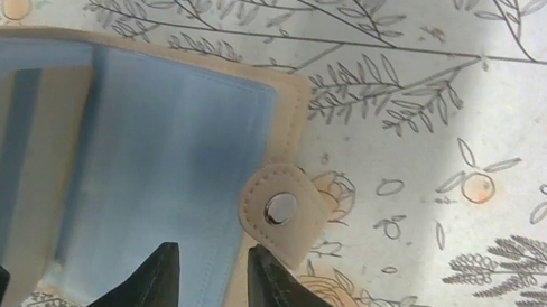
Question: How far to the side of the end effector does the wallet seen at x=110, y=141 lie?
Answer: 37 millimetres to the left

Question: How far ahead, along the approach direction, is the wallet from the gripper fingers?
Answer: 46 millimetres

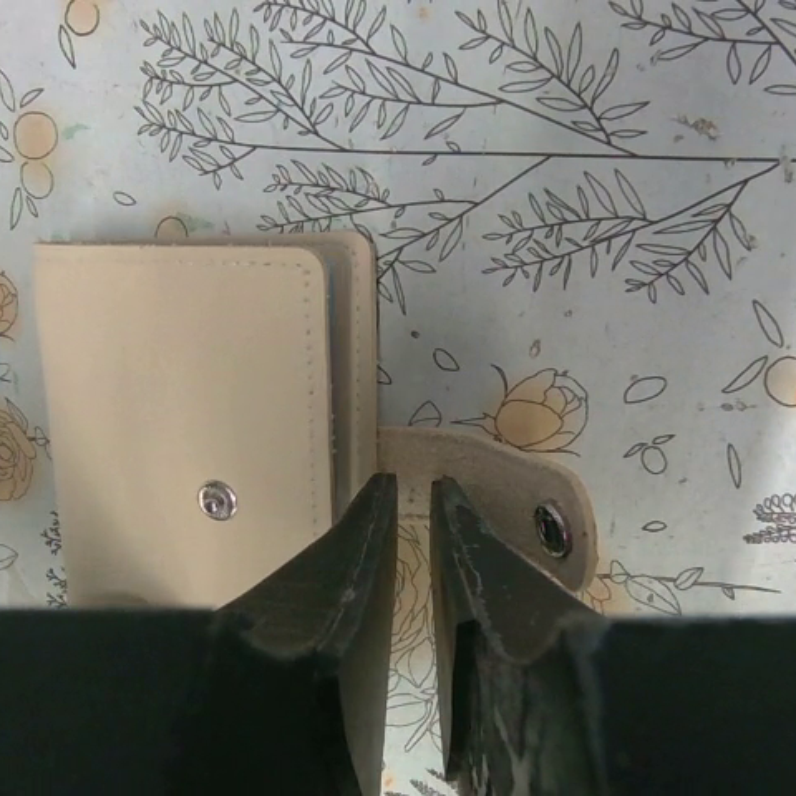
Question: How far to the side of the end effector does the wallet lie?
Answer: 40 millimetres to the left

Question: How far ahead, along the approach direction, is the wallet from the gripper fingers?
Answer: 17 millimetres

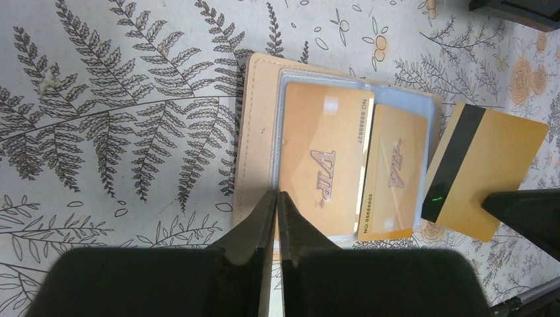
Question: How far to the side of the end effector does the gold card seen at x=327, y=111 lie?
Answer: 27 millimetres to the right

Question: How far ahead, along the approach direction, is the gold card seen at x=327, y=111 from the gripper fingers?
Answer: 39 millimetres

